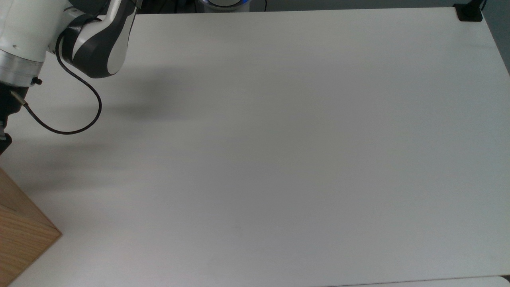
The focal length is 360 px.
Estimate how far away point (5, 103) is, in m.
0.578
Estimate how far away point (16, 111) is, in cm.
60.5
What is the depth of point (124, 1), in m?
0.630
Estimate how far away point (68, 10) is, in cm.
62.6
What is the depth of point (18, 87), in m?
0.599
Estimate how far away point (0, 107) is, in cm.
57.6
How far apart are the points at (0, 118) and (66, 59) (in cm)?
14.9
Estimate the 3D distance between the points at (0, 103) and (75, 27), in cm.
17.3
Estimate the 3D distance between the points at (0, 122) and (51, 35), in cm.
16.8
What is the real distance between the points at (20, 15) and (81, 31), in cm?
9.6
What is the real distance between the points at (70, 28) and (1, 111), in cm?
17.8
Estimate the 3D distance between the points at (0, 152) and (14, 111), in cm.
7.2
